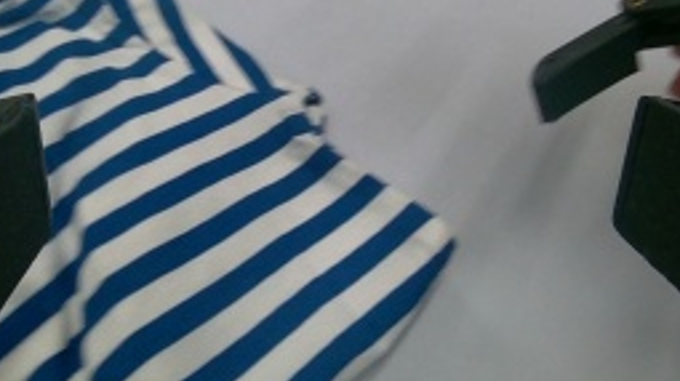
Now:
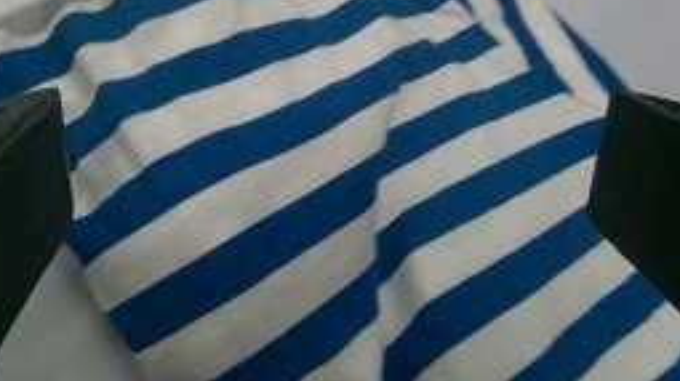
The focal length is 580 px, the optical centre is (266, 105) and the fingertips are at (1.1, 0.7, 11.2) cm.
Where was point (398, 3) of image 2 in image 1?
[90, 47]
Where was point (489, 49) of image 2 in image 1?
[161, 64]
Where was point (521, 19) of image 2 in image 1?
[190, 40]
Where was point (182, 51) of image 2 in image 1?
out of view
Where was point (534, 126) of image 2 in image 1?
[187, 109]
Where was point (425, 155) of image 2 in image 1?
[93, 142]
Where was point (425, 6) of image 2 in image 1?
[115, 44]
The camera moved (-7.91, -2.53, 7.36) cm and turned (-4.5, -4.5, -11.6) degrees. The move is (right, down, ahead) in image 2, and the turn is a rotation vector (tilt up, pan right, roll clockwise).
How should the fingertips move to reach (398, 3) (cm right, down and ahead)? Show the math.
Match in image 1: (90, 47)
Lens distortion: small
With the camera's turn undone = (90, 47) rotated by (4.5, 4.5, 11.6) degrees = (156, -27)
Shift in x = 156 - 398 = -242 px
Pixels from centre = 156 - 266 = -110 px
Depth = (focal length · move right - pixels from centre · move ahead) / shift = (580 · (-7.91) - (-110) · 7.36) / (-242) = (-4587.8 - (-809.6)) / (-242) = -3778.2 / (-242) = 15.6 cm
Right of the camera = (x - centre x) · depth / focal length = (398 - 266) · 15.6 / 580 = 3.6 cm
Down from the camera = (y - centre y) · depth / focal length = (3 - 105) · 15.6 / 580 = -2.7 cm
From the fingertips = (right, down, depth) - fingertips = (3.6, -2.7, 15.6) - (1.1, 0.7, 11.2) = (2.5, -3.4, 4.4) cm
Would the fingertips close on that exact spot? no
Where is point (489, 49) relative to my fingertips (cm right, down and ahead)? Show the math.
Match in image 1: (161, 64)
Lens distortion: small
With the camera's turn undone = (161, 64) rotated by (4.5, 4.5, 11.6) degrees = (221, 3)
Shift in x = 221 - 489 = -268 px
Pixels from centre = 221 - 266 = -45 px
Depth = (focal length · move right - pixels from centre · move ahead) / shift = (580 · (-7.91) - (-45) · 7.36) / (-268) = (-4587.8 - (-331.2)) / (-268) = -4256.6 / (-268) = 15.9 cm
Right of the camera = (x - centre x) · depth / focal length = (489 - 266) · 15.9 / 580 = 6.1 cm
Down from the camera = (y - centre y) · depth / focal length = (49 - 105) · 15.9 / 580 = -1.5 cm
From the fingertips = (right, down, depth) - fingertips = (6.1, -1.5, 15.9) - (1.1, 0.7, 11.2) = (5.0, -2.2, 4.7) cm
Would the fingertips close on that exact spot? no
